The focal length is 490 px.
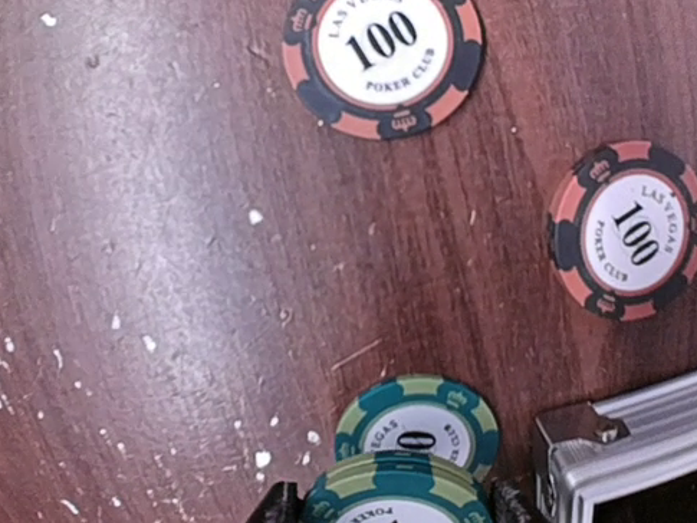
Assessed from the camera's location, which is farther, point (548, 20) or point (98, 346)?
point (98, 346)

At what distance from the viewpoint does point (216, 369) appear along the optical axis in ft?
0.365

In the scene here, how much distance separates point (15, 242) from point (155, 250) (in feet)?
0.143

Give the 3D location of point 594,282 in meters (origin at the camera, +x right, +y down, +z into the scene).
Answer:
(0.052, 0.005, 0.095)

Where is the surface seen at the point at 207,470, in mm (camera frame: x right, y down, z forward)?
(-38, 56, 119)

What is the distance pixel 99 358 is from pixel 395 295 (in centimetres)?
7.7

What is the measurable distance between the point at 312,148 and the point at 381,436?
6.7 centimetres

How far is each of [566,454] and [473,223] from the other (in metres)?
0.053

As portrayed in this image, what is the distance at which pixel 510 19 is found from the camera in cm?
8.9

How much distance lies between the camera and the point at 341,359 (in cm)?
10.9

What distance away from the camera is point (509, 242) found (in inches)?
3.94

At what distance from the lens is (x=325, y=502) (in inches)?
3.19

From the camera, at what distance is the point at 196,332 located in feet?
0.359

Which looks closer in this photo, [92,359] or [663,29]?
[663,29]

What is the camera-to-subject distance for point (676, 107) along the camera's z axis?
0.295 feet

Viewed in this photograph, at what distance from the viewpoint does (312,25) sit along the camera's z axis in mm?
89

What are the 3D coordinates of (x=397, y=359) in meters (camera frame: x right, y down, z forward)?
(0.011, 0.022, 0.108)

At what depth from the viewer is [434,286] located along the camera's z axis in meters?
0.103

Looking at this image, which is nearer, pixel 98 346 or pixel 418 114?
pixel 418 114

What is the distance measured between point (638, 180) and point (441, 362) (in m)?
0.060

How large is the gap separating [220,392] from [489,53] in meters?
0.098
